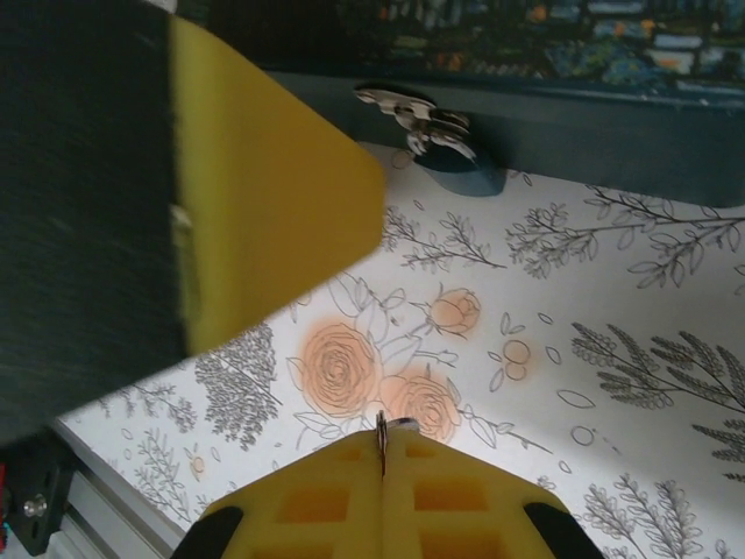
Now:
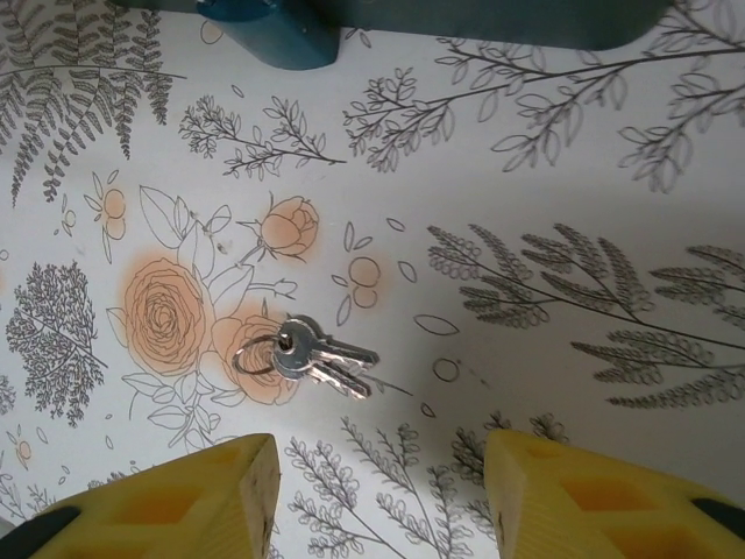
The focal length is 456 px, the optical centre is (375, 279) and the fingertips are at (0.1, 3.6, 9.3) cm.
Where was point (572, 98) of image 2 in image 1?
[695, 239]
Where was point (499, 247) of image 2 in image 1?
[632, 344]
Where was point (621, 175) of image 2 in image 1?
[735, 300]
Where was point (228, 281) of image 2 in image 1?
[398, 347]
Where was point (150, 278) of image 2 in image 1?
[329, 338]
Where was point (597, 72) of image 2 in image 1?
[716, 223]
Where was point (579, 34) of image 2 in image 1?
[700, 195]
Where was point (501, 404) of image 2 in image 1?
[629, 468]
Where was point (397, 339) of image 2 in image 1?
[541, 407]
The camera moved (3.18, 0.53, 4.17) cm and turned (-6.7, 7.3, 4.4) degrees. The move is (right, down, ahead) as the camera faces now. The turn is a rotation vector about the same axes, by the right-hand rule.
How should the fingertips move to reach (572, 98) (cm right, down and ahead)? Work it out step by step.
In image 1: (695, 239)
Lens distortion: small
With the camera's turn undone = (695, 239) rotated by (6.7, -7.3, -4.4) degrees = (615, 168)
Parallax in y = 168 − 98 = 70 px
Pixels from centre = 168 − 279 = -111 px
Depth = (focal length × move down − pixels from centre × move ahead) ÷ parallax = (456 × 0.53 − (-111) × 4.17) ÷ 70 = (241.68 − (-462.87)) ÷ 70 = 704.55 ÷ 70 = 10.1 cm
Right of the camera = (x − centre x) × depth ÷ focal length = (572 − 375) × 10.1 ÷ 456 = 4.4 cm
Down from the camera = (y − centre y) × depth ÷ focal length = (98 − 279) × 10.1 ÷ 456 = -4.0 cm
From the fingertips = (right, down, depth) − fingertips = (4.4, -4.0, 10.1) − (0.1, 3.6, 9.3) = (4.3, -7.6, 0.8) cm
Would closing now pinch that exact spot? no
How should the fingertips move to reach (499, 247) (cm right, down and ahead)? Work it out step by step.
In image 1: (632, 344)
Lens distortion: small
With the camera's turn undone = (632, 344) rotated by (6.7, -7.3, -4.4) degrees = (561, 272)
Parallax in x = 561 − 499 = 62 px
Pixels from centre = 561 − 375 = 186 px
Depth = (focal length × move right − pixels from centre × move ahead) ÷ parallax = (456 × 3.18 − 186 × 4.17) ÷ 62 = (1450.08 − 775.62) ÷ 62 = 674.46 ÷ 62 = 10.9 cm
Right of the camera = (x − centre x) × depth ÷ focal length = (499 − 375) × 10.9 ÷ 456 = 3.0 cm
Down from the camera = (y − centre y) × depth ÷ focal length = (247 − 279) × 10.9 ÷ 456 = -0.8 cm
From the fingertips = (right, down, depth) − fingertips = (3.0, -0.8, 10.9) − (0.1, 3.6, 9.3) = (2.9, -4.4, 1.6) cm
Would closing now pinch that exact spot? no
